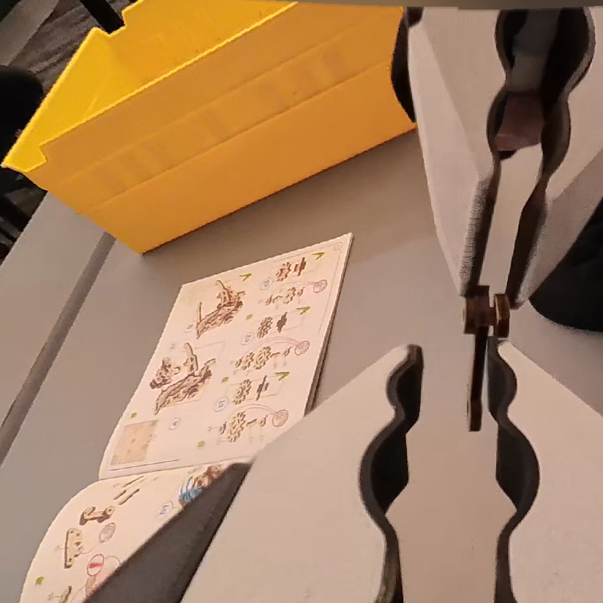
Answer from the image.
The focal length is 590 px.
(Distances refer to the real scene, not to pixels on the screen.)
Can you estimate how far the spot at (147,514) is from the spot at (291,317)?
13.2 cm.

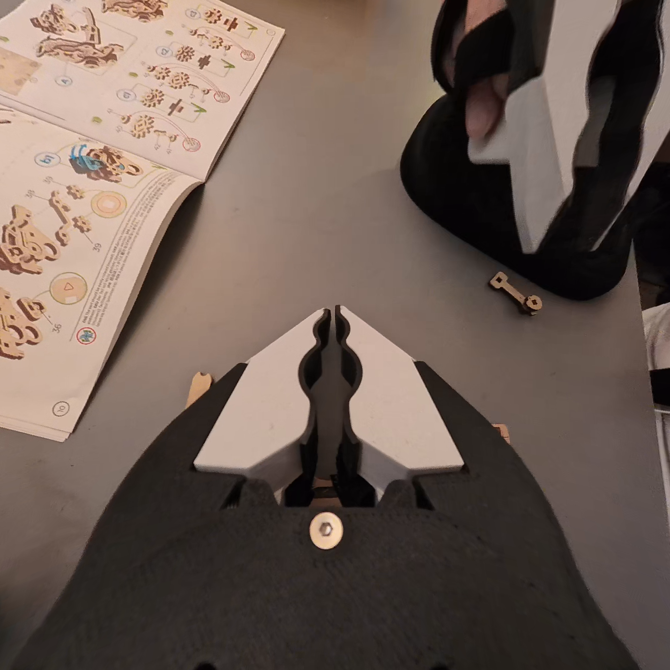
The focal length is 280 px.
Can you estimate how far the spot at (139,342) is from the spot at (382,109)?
23.6 cm.

